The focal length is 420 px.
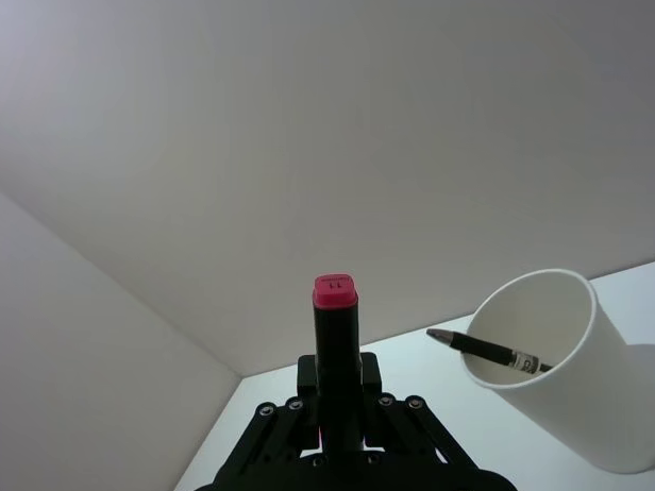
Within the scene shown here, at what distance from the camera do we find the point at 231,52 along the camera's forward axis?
0.369 meters

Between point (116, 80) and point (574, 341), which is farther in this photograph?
point (116, 80)

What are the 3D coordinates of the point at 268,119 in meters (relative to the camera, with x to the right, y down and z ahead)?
(-0.057, -0.123, 0.406)

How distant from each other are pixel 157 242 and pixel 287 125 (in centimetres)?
35.3

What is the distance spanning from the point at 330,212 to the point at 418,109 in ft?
0.524

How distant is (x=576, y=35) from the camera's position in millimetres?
264

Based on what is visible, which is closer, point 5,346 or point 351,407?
point 351,407

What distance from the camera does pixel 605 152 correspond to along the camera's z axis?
1.006 ft

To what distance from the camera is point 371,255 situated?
486mm

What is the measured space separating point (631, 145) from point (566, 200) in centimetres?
6.3

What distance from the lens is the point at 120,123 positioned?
1.609 feet

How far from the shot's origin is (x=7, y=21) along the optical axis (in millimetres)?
444

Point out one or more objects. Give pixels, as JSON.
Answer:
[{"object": "pen holder", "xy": [553, 360]}]

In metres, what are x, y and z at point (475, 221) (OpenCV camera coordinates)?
(0.141, -0.023, 0.397)

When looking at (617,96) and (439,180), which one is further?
(439,180)

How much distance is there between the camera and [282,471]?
104mm

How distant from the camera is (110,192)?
60.2 cm

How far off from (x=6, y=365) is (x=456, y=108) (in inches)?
29.00
